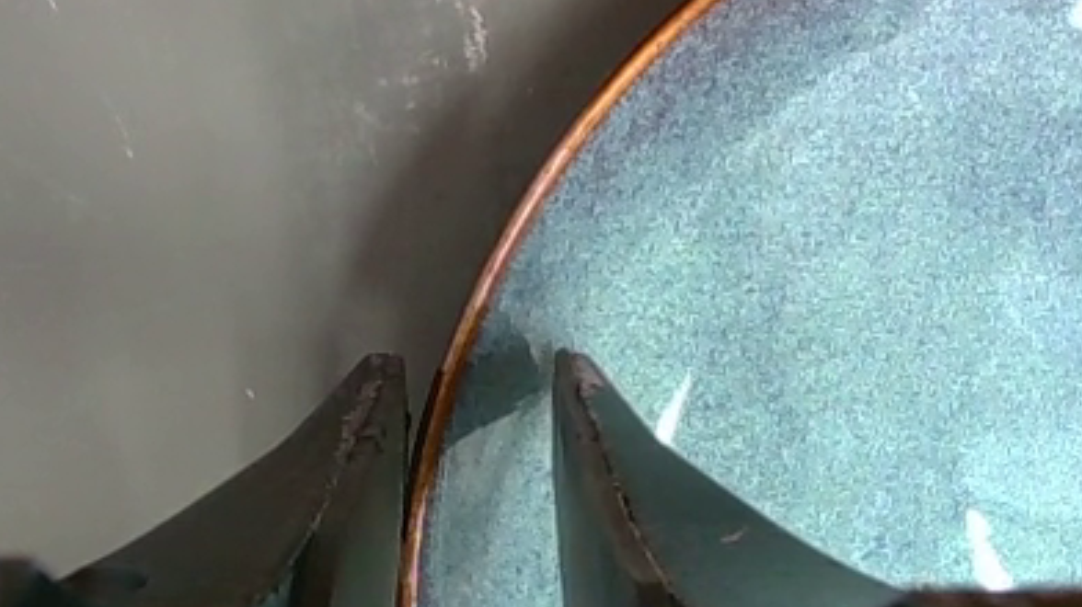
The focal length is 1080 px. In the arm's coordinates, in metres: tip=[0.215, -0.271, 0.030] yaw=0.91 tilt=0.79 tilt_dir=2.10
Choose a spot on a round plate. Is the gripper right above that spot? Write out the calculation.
Round plate: pixel (906, 227)
Where the gripper would land: (466, 372)
Gap right in the picture ≈ 0.076 m
Gap up in the picture ≈ 0.016 m
Picture right, in the arm's axes = (cos(yaw), sin(yaw)) = (cos(0.91), sin(0.91)) = (0.614, 0.790)
Picture up, in the arm's axes = (-sin(yaw), cos(yaw)) = (-0.790, 0.614)
Move = gap right × picture right + gap up × picture up = 0.076 × (0.614, 0.790) + 0.016 × (-0.790, 0.614) = (0.034, 0.070) m
Target = tip + move = (0.215, -0.271) + (0.034, 0.070) = (0.249, -0.201) m
Length of the move = √(0.034² + 0.070²) = 0.078 m
Lined up (within 0.02 m)? 0.078 ≥ 0.02, so no
